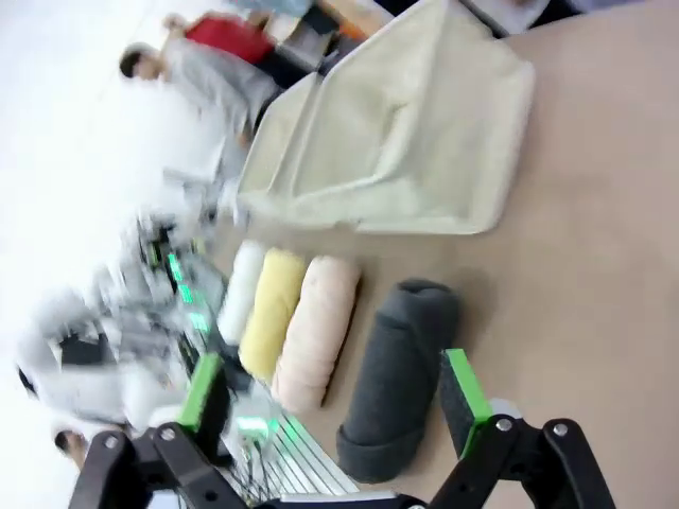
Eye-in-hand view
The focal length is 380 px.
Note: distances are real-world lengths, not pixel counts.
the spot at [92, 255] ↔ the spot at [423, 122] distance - 451 centimetres
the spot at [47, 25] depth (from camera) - 289 centimetres
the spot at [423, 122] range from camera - 31 centimetres
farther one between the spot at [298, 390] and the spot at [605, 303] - The spot at [298, 390]
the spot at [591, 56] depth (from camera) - 29 centimetres
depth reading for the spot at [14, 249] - 332 centimetres
